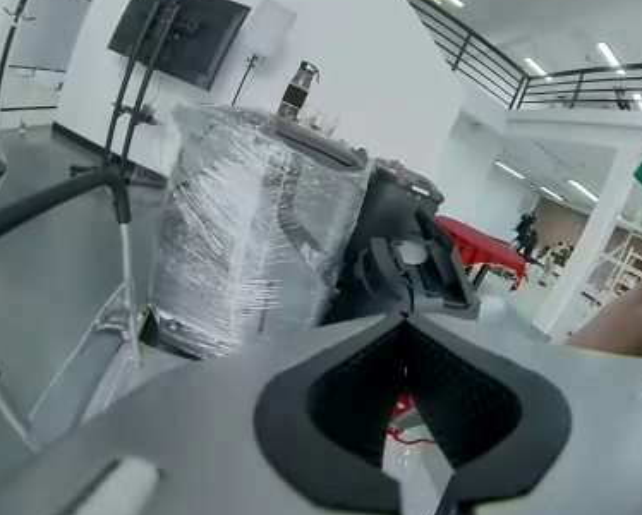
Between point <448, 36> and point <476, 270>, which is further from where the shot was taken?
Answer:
point <448, 36>
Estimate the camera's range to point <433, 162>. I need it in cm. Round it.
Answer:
229
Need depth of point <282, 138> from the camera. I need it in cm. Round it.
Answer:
73
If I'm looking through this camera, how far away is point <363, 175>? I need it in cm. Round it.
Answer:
86
